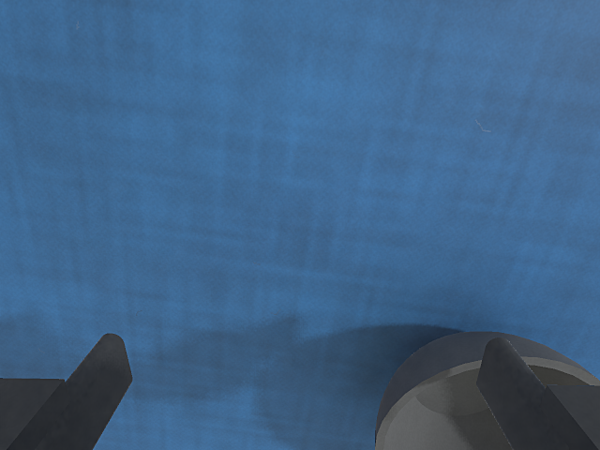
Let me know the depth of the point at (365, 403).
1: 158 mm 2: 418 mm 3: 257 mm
1

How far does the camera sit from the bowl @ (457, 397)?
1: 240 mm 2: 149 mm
2

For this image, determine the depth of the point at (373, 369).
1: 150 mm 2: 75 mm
1

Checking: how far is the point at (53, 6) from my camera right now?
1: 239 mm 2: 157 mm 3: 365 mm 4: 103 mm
4

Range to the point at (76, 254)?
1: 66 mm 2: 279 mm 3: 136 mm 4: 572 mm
3

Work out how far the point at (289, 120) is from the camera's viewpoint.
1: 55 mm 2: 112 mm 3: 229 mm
2

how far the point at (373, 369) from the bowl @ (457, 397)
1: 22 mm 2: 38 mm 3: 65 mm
2

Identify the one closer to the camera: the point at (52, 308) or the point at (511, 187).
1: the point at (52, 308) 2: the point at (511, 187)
2

